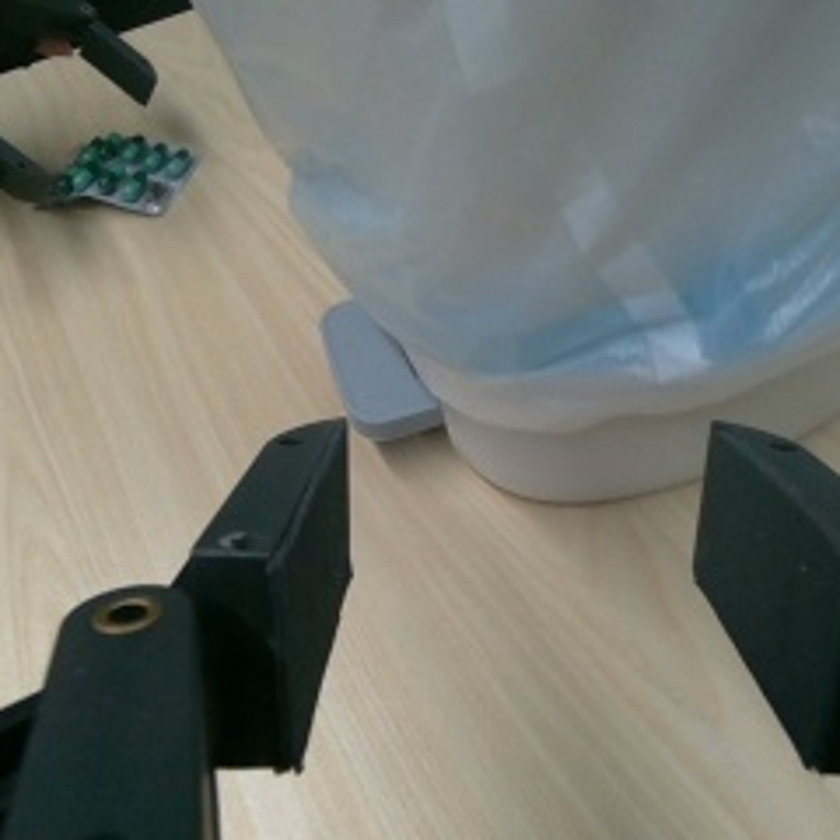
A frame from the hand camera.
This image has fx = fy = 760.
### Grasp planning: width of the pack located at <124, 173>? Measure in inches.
2.5

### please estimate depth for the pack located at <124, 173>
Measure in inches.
16.4

